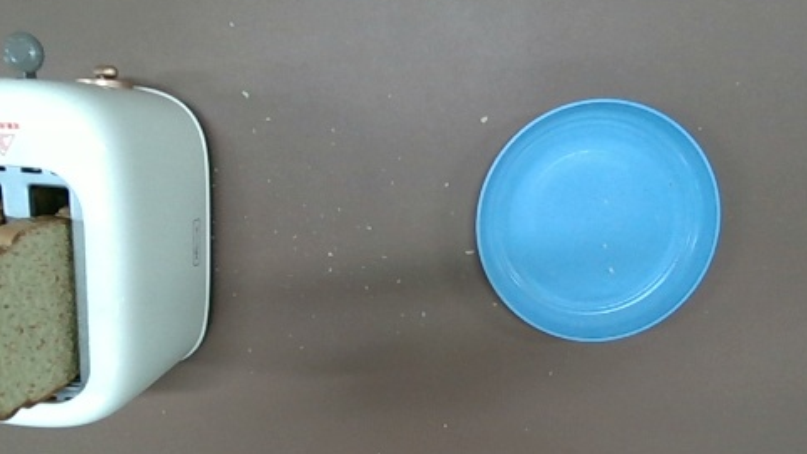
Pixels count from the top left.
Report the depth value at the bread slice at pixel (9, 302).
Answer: 14.2 inches
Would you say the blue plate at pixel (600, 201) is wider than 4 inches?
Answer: yes
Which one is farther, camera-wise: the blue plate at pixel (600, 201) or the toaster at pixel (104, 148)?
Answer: the blue plate
